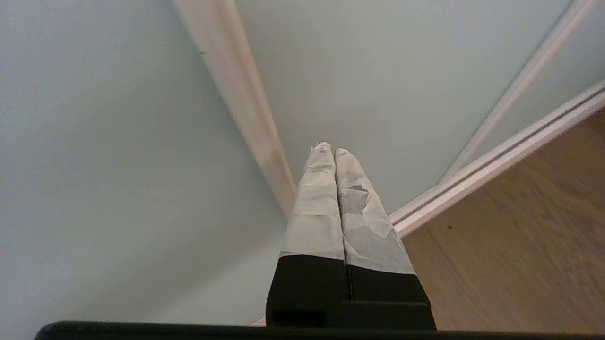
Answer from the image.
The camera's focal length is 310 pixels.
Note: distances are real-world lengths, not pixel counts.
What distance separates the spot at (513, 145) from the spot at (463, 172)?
approx 0.127 m

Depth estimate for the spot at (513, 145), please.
The depth is 0.643 m.

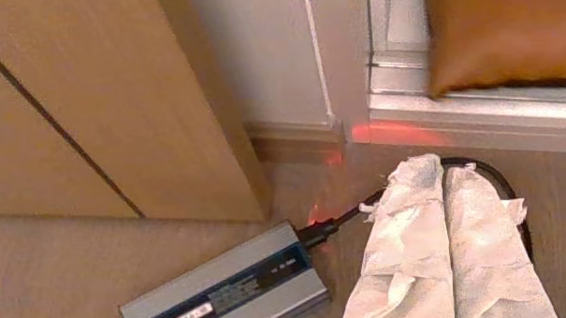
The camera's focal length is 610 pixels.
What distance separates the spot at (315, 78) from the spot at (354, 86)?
approx 0.050 m

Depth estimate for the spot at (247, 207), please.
The depth is 0.756 m.

